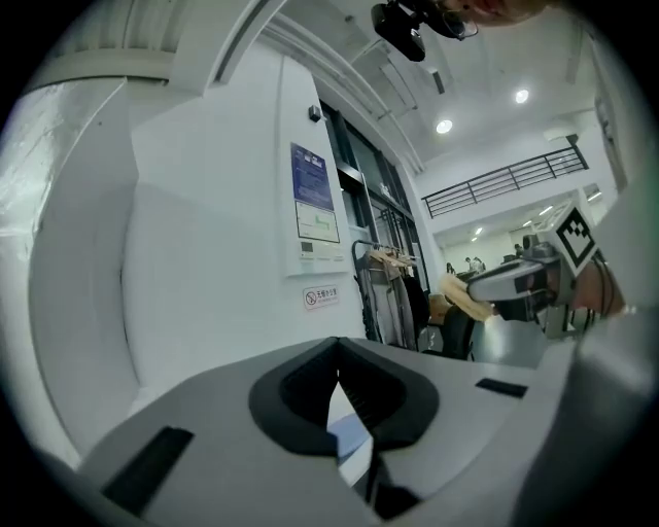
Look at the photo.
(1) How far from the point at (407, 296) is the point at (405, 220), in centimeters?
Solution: 257.7 centimeters
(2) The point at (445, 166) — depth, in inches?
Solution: 156.6 inches
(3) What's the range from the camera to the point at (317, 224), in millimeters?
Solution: 813 millimeters
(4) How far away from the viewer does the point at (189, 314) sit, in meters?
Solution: 0.371 meters
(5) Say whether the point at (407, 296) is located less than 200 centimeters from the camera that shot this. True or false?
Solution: true
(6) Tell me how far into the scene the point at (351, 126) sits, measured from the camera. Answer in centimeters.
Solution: 266.5 centimeters
